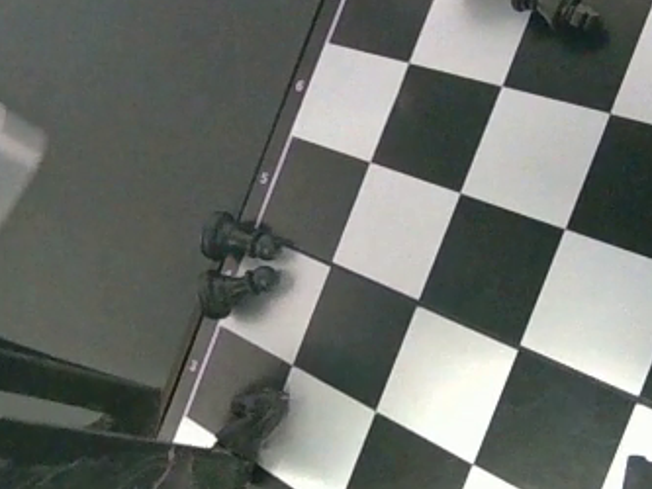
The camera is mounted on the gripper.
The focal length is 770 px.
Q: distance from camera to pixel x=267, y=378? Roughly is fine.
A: roughly 23 centimetres
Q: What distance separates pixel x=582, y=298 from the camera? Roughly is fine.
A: roughly 19 centimetres
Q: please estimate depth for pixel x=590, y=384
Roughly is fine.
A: roughly 18 centimetres
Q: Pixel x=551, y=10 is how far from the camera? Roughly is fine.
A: roughly 19 centimetres
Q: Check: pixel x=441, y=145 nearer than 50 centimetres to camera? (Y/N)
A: Y
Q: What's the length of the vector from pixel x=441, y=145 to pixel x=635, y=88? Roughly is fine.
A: roughly 5 centimetres
